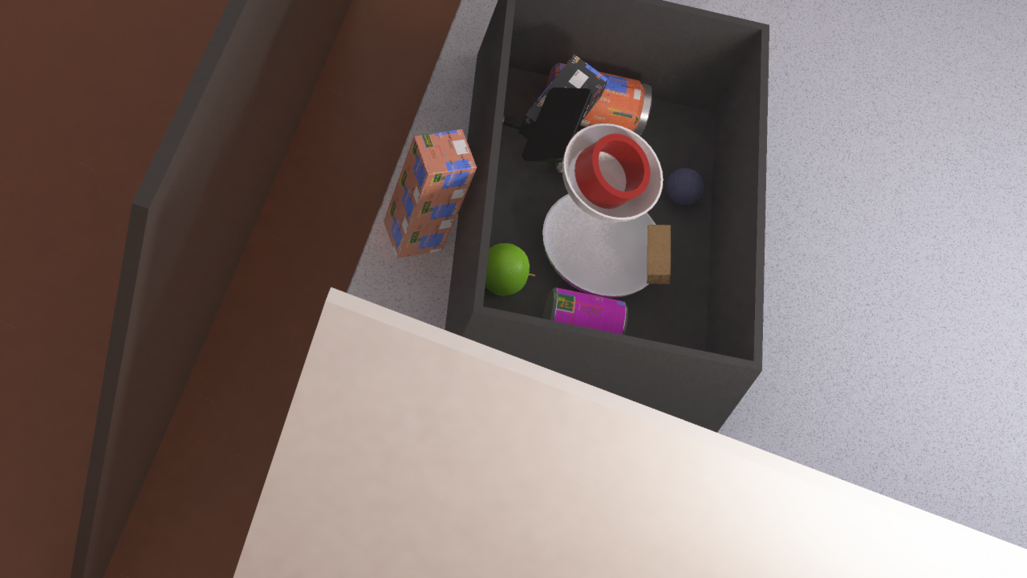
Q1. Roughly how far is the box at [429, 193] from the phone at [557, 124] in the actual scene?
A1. My estimate is 0.24 meters.

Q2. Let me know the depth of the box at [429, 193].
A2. Maybe 2.86 meters.

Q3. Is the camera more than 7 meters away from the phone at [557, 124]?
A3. No

